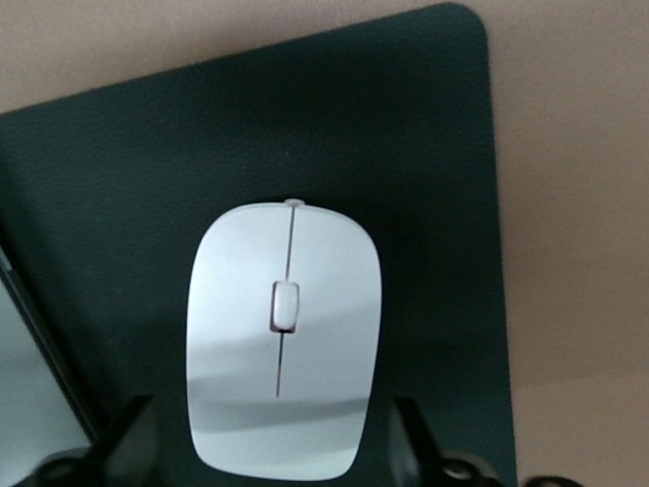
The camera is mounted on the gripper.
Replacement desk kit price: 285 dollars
Question: How far from the camera would you say the spot at (471, 268) is?
Answer: approx. 15.6 cm

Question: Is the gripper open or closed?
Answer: It's open

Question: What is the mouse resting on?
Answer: It is resting on a dark mat with a leathery texture, laid over a tan surface.

Question: The spot at (337, 157) and the spot at (504, 386): how much farther off is the second one?
Answer: approx. 3.9 cm

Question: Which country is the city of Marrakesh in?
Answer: Marrakesh is in Morocco.

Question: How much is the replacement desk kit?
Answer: 285 dollars

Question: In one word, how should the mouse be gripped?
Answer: Gently

Question: Is the spot at (109, 305) farther from the camera than the spot at (293, 99), or is it the other way around?
Answer: the spot at (109, 305)

